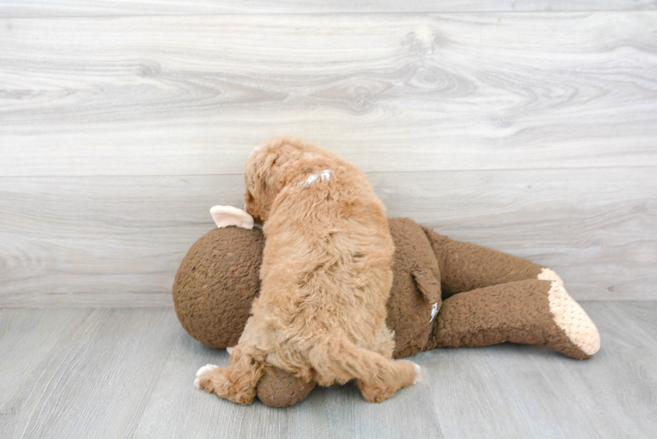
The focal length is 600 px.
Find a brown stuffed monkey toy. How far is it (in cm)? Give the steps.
Position in the image: (414, 303)
Opposite edges: (173, 287), (588, 317)
Span in the image = sqrt((588 - 173)^2 + (317 - 287)^2) = 416 px
True span: about 54.6 cm
Distance from the camera = focal length * true span / span in the image = 600 * 54.6 / 416 = 78.8 cm
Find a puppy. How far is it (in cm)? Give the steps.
Position in the image: (316, 278)
Opposite edges: (308, 143), (320, 385)
Span in the image = sqrt((320 - 308)^2 + (385 - 143)^2) = 242 px
True span: about 28.0 cm
Distance from the camera = focal length * true span / span in the image = 600 * 28.0 / 242 = 69.4 cm
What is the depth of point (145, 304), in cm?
93.4
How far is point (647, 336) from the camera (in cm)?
83.9
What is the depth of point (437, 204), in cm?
88.0
